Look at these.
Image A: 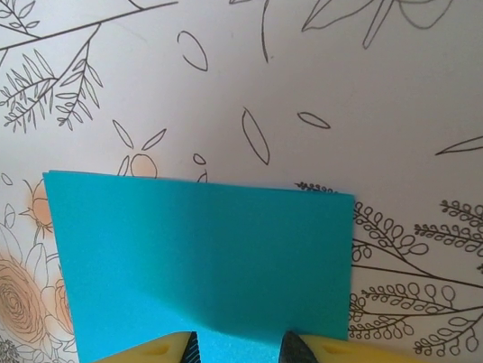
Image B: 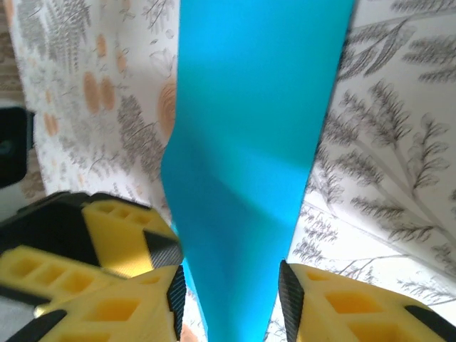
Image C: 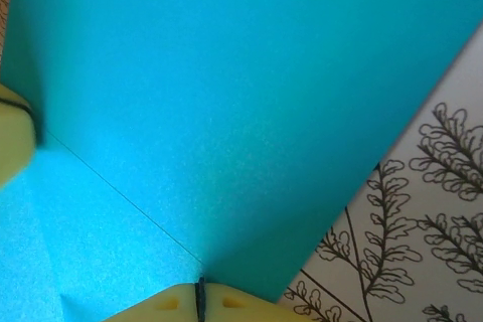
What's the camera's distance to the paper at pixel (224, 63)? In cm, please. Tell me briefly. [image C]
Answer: Depth: 7.7 centimetres.
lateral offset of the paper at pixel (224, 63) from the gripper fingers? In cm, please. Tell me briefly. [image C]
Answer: Estimate: 0.4 centimetres to the right.
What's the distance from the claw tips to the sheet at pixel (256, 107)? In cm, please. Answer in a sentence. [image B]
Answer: Distance is 7.5 centimetres.
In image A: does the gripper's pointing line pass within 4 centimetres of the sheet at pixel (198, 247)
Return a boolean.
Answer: True
